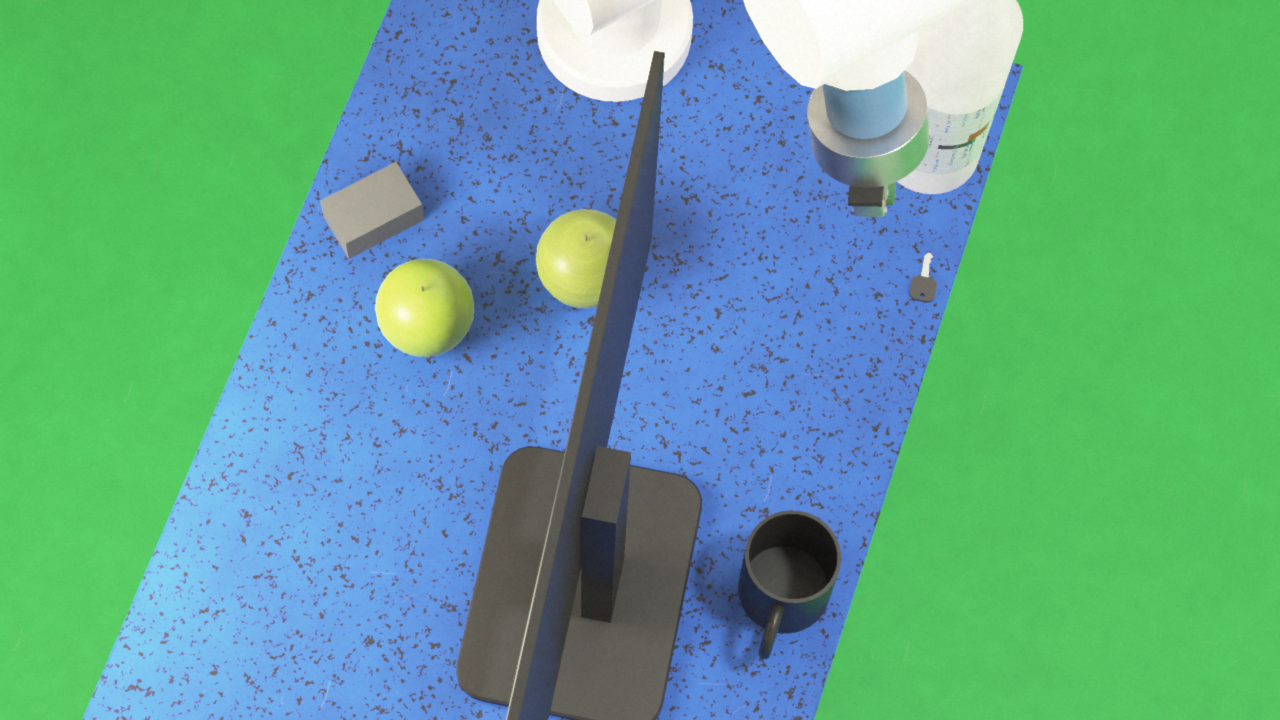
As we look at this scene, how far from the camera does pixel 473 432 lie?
2126mm

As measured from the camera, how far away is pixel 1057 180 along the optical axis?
2.930m

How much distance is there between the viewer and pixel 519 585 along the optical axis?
6.787 feet

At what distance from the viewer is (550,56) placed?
2221 mm

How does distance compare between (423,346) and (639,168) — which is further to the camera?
(423,346)

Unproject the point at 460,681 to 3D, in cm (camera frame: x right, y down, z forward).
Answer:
(-14.5, 25.9, 203.9)

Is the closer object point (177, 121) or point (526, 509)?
point (526, 509)

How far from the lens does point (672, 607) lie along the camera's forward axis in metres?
2.065

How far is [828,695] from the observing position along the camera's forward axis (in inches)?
106.42

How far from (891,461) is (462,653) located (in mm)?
394

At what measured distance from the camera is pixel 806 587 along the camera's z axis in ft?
6.825

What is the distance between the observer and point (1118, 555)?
276.8cm

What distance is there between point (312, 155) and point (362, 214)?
2.556 feet

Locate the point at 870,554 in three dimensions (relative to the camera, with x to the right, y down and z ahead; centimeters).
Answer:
(25.1, 21.2, 276.1)

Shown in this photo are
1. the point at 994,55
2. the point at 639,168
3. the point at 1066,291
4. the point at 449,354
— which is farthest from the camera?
the point at 1066,291

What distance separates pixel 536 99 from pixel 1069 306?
87.4 cm

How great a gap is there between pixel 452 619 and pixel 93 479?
0.835m
